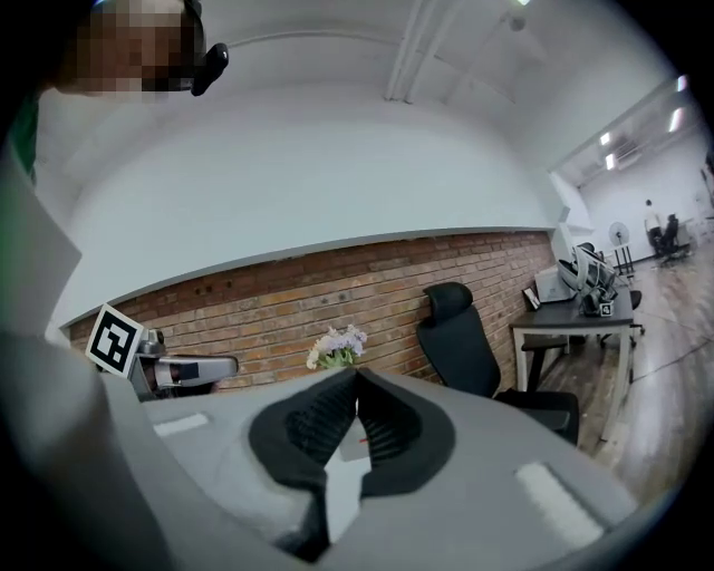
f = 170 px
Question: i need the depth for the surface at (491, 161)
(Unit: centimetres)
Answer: 111.3

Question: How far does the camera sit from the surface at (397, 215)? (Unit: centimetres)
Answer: 76.6

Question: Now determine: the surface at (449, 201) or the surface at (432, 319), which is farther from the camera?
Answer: surface at (449, 201)

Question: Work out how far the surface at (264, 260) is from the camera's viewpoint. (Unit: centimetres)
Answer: 68.7

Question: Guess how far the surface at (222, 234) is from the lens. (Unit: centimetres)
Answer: 60.1

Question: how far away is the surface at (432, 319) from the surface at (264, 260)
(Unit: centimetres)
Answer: 79.0

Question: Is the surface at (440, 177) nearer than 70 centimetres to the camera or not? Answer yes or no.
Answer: No.

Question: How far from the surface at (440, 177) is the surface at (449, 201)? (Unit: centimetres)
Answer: 18.2

